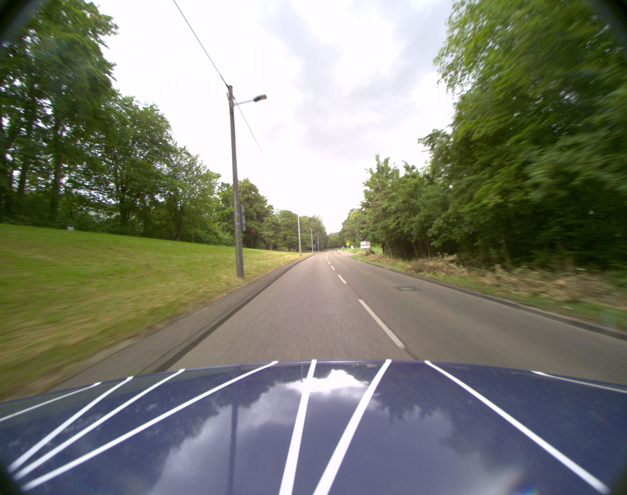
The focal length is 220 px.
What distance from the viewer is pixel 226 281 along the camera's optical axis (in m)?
9.59

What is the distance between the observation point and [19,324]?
3.76 metres

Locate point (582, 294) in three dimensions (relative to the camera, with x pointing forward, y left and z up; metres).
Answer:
(4.57, -5.55, -0.92)

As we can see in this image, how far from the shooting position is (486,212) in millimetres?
8143

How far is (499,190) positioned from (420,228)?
7234 mm

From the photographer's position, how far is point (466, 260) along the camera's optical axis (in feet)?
38.9

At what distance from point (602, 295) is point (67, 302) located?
1169cm

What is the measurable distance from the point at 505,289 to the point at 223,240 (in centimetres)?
4308

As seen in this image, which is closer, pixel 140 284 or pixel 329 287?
pixel 140 284

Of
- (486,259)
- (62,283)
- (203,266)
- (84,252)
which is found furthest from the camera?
(203,266)

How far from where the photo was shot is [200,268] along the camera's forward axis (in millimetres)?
11594

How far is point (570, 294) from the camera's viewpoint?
16.0 ft

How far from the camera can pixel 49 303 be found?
459cm

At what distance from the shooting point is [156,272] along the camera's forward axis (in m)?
8.73

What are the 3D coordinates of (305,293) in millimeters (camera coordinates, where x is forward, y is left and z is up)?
(8309, 352, -1630)

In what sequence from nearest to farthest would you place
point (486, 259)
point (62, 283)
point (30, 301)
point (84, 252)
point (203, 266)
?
point (30, 301)
point (62, 283)
point (84, 252)
point (486, 259)
point (203, 266)

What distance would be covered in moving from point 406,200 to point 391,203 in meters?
2.52

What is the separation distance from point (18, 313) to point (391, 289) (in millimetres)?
9380

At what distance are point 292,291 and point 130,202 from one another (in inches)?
909

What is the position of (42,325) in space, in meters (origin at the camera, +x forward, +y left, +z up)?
(3.82, 4.72, -1.30)

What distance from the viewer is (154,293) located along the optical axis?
20.9ft

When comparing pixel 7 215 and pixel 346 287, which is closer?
pixel 346 287
